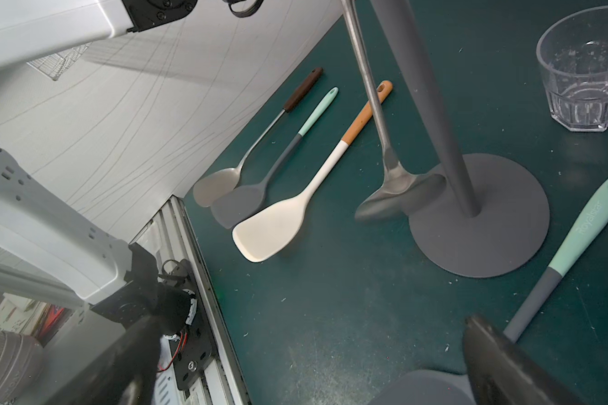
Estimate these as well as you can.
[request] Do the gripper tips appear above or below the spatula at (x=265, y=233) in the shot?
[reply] Below
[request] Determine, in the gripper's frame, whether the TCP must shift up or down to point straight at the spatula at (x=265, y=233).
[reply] Down
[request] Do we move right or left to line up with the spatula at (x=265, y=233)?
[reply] Left
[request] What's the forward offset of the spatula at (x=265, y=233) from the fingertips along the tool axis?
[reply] 314mm
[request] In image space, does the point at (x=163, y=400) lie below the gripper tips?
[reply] Yes
